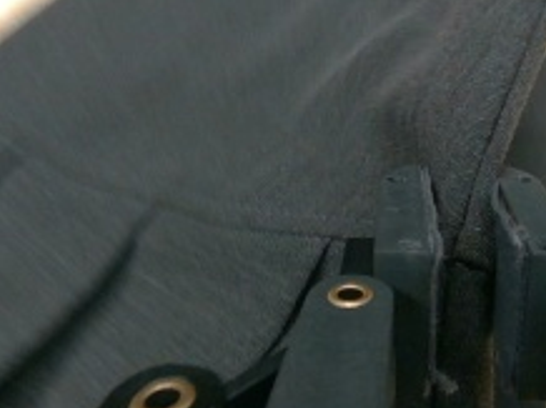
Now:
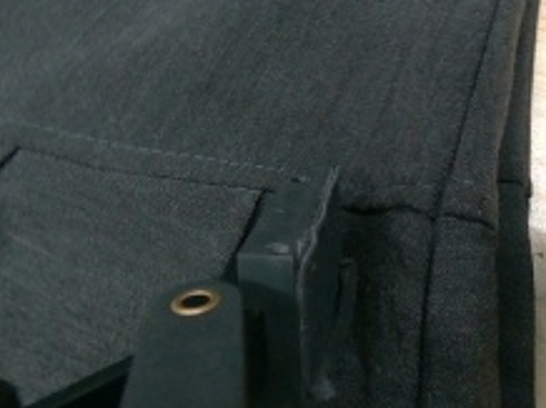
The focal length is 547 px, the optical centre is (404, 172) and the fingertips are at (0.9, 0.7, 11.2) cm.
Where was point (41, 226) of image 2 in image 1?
[166, 269]
